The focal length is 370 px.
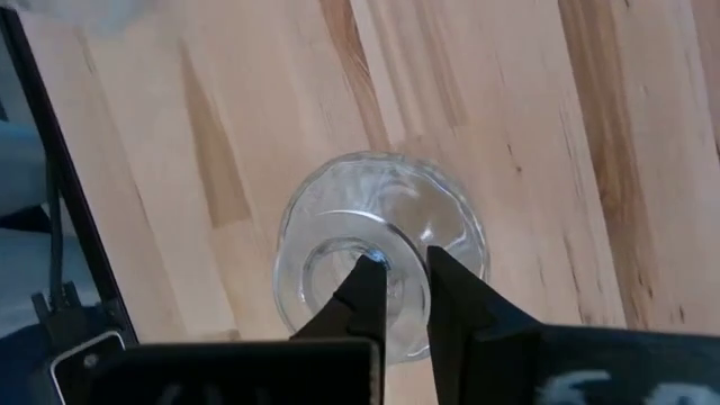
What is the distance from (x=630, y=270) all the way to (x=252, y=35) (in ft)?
0.696

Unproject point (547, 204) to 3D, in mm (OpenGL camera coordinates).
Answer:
(81, -1, -164)

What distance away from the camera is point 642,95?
5.75 inches

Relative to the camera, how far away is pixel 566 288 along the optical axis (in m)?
0.169

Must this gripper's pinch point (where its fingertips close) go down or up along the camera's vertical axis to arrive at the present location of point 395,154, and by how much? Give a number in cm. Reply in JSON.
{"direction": "up", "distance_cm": 4.2}

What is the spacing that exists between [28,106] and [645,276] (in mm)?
369

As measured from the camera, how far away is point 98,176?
237 millimetres

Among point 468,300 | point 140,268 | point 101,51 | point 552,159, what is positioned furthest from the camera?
point 140,268

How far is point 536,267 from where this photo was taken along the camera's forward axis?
0.171 m

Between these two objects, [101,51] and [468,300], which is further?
[101,51]

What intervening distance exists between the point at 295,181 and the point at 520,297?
12.8 cm

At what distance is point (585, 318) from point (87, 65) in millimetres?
311

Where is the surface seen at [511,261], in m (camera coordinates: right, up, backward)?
(0.069, -0.028, -0.174)

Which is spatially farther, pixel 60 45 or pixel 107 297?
pixel 107 297

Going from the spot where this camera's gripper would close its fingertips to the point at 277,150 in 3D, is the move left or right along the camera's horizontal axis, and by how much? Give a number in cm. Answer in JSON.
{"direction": "left", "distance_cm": 5.8}

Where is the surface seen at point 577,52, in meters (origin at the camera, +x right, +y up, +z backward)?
(0.087, 0.062, -0.149)

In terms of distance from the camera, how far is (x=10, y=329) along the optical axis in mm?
229

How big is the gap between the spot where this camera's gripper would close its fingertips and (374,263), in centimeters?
1.8

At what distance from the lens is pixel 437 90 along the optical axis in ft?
0.550

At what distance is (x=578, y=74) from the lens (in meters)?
0.151

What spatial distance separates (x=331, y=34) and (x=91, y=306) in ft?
0.823

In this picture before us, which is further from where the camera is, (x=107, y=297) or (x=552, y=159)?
(x=107, y=297)

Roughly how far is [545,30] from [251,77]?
14.1cm

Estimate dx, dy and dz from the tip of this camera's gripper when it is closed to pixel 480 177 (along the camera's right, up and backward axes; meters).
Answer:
(0.043, 0.031, -0.061)

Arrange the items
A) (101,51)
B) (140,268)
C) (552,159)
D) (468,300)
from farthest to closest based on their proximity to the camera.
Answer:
(140,268), (101,51), (552,159), (468,300)

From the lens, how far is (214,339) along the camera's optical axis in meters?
0.236

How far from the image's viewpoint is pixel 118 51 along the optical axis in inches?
8.36
